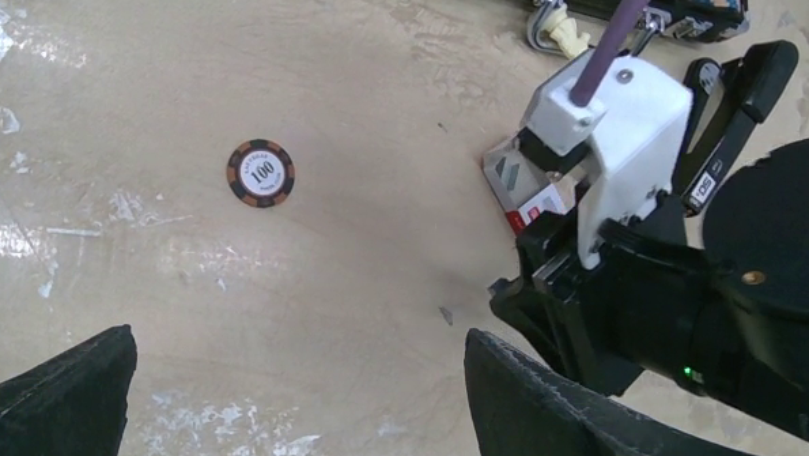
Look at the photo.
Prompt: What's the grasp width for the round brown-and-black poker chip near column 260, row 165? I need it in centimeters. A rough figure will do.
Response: 4

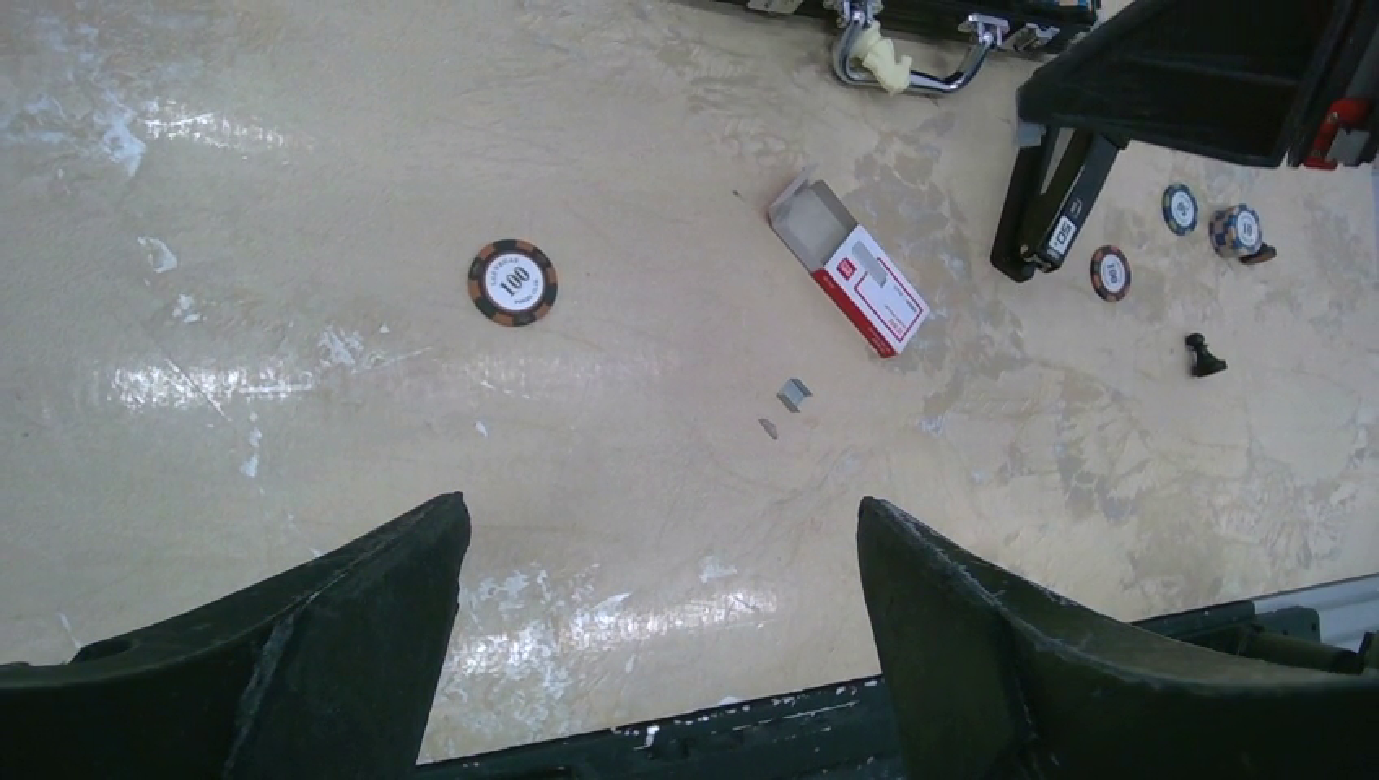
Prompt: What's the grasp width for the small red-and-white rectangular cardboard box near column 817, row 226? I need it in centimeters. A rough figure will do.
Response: 4

